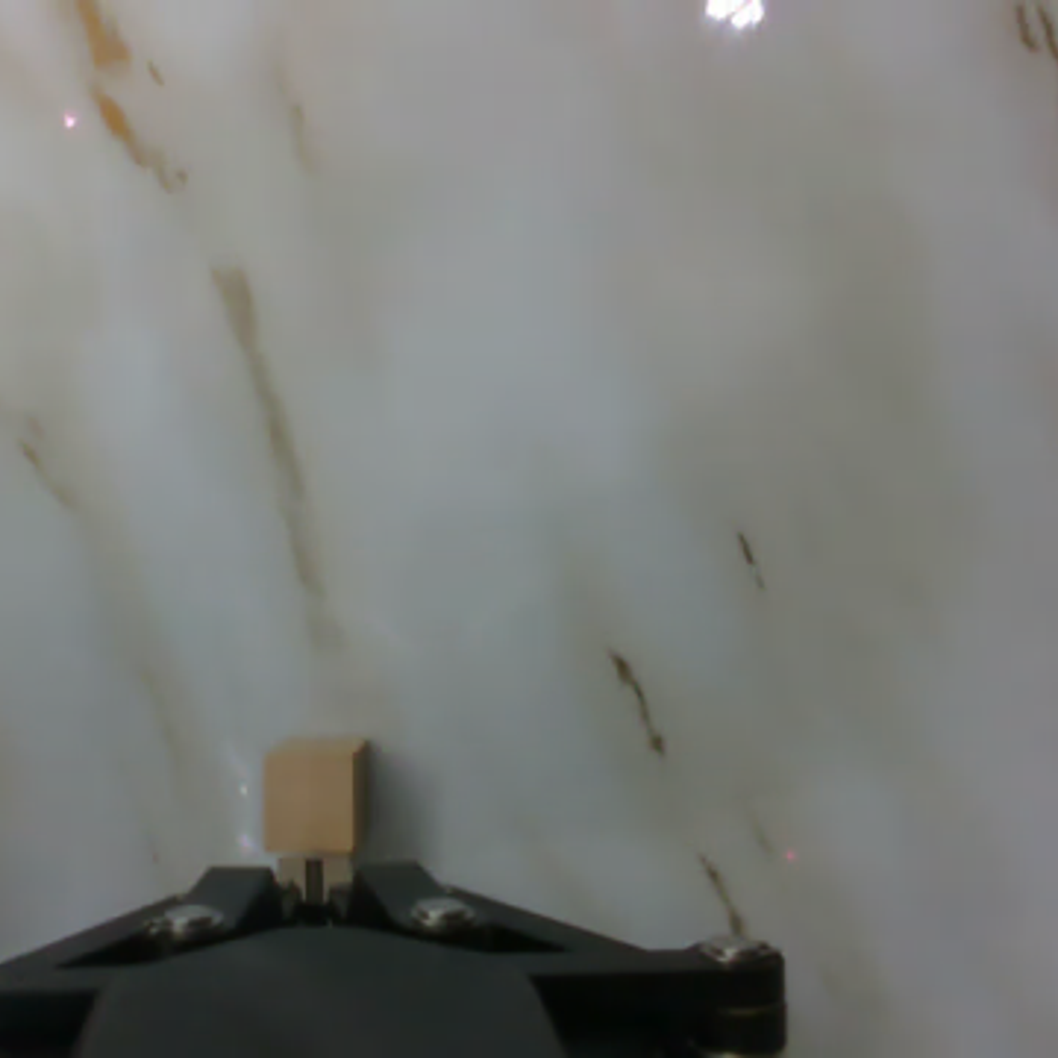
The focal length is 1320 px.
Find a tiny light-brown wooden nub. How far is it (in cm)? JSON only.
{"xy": [312, 768], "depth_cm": 26.2}
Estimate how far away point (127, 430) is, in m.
0.29
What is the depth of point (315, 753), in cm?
26.3
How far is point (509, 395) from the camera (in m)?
0.27
